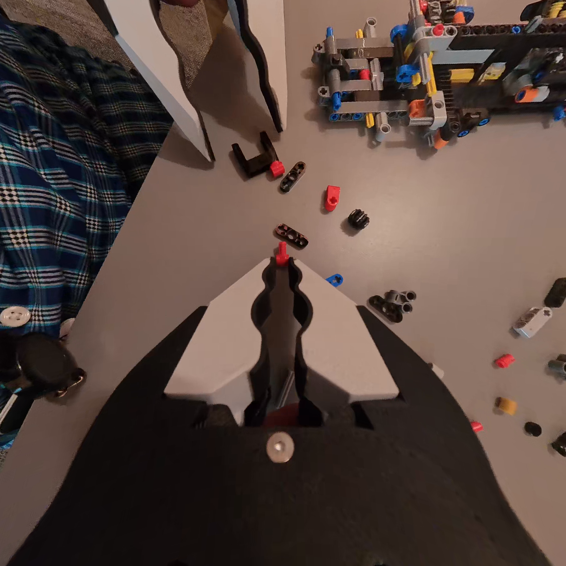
**The grey counter seen at (429, 214) is how far from the camera? Answer in centimetres. No need to be exact.**
16 centimetres

**How far into the scene is the spot at pixel (43, 522), counting from the camera? Answer in centimetres. No need to be exact.**
4 centimetres

**Is the spot at pixel (503, 239) in excess of 7 centimetres from the lens? Yes or no?**
Yes

**Does the black liftarm seen at (291, 235) lie beyond 10 centimetres of the camera? Yes or no?**
Yes

**How far from the camera would you say the small red pin seen at (281, 254) is? Answer in centimetres. No need to be exact.**
15 centimetres

